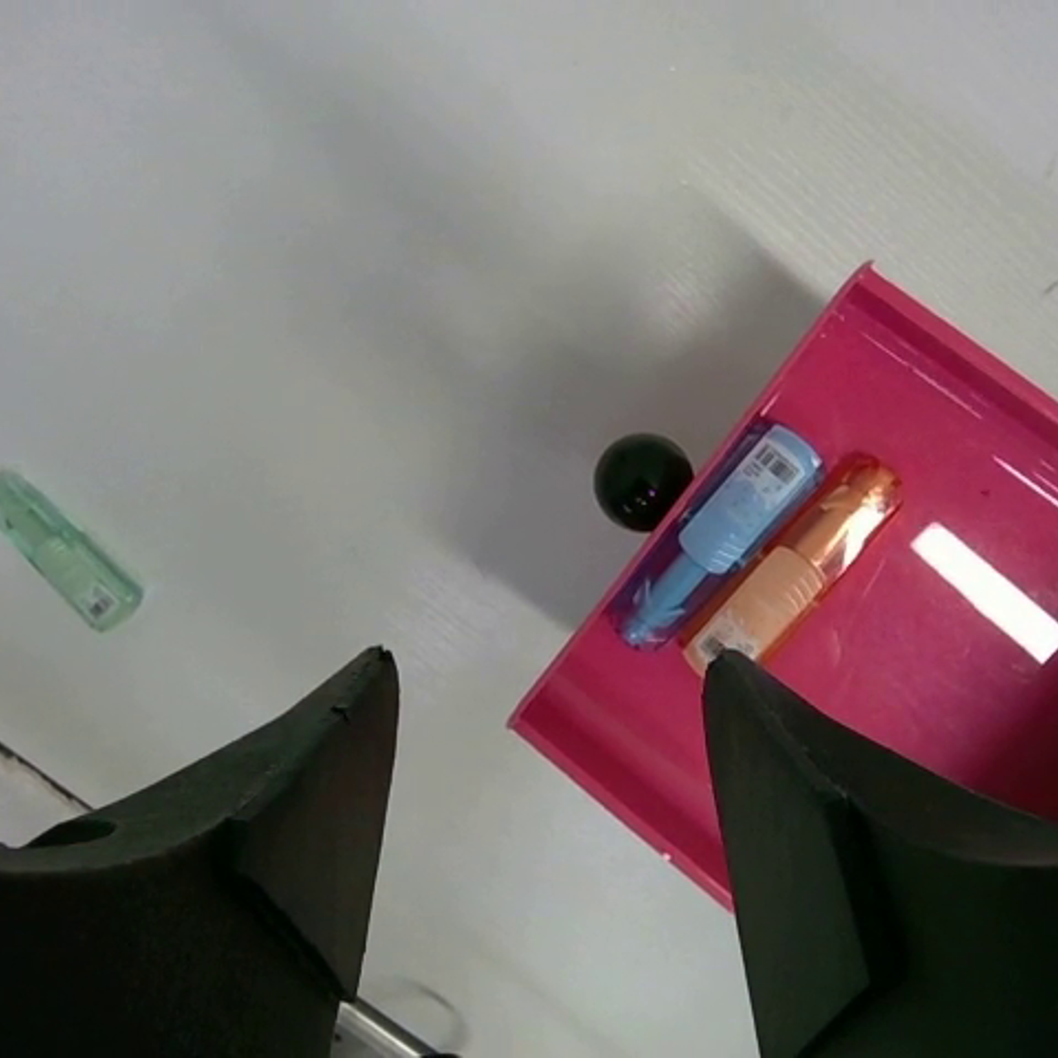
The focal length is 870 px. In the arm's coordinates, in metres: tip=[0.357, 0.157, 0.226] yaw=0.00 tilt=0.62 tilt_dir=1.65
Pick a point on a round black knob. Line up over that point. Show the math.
Round black knob: at (642, 472)
Going straight down, the gripper lands at: (585, 463)
Gap right in the picture ≈ 0.020 m
Gap up in the picture ≈ 0.015 m
Picture right, in the arm's axes = (cos(yaw), sin(yaw)) = (cos(0.00), sin(0.00)) = (1.000, 0.000)
Picture up, in the arm's axes = (-sin(yaw), cos(yaw)) = (0.000, 1.000)
Move = gap right × picture right + gap up × picture up = 0.020 × (1.000, 0.000) + 0.015 × (0.000, 1.000) = (0.020, 0.015) m
New position = tip + move = (0.357, 0.157) + (0.020, 0.015) = (0.377, 0.172) m
Distance to move = √(0.020² + 0.015²) = 0.025 m
Lined up already (within 0.02 m)? 0.025 ≥ 0.02, so no
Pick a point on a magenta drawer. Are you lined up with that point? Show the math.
Magenta drawer: at (1048, 605)
Going straight down, the gripper lands at: (585, 463)
Gap right in the picture ≈ 0.142 m
Gap up in the picture ≈ -0.023 m
Picture right, in the arm's axes = (cos(yaw), sin(yaw)) = (cos(0.00), sin(0.00)) = (1.000, 0.000)
Picture up, in the arm's axes = (-sin(yaw), cos(yaw)) = (0.000, 1.000)
Move = gap right × picture right + gap up × picture up = 0.142 × (1.000, 0.000) + (-0.023) × (0.000, 1.000) = (0.142, -0.023) m
New position = tip + move = (0.357, 0.157) + (0.142, -0.023) = (0.499, 0.134) m
Distance to move = √(0.142² + (-0.023)²) = 0.144 m
Lined up (within 0.02 m)? 0.144 ≥ 0.02, so no
